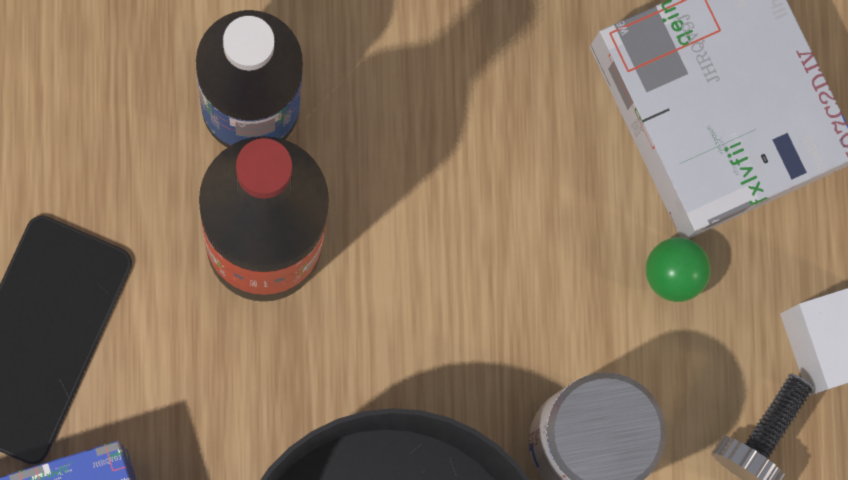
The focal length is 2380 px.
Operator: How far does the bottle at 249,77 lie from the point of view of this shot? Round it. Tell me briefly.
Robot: 1.4 m from the camera.
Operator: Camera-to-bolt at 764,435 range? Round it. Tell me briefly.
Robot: Maybe 1.5 m.
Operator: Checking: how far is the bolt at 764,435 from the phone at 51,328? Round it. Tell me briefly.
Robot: 0.5 m
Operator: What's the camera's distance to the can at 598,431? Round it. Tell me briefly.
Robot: Approximately 1.5 m.
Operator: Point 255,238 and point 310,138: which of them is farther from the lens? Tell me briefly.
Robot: I'd go with point 310,138.
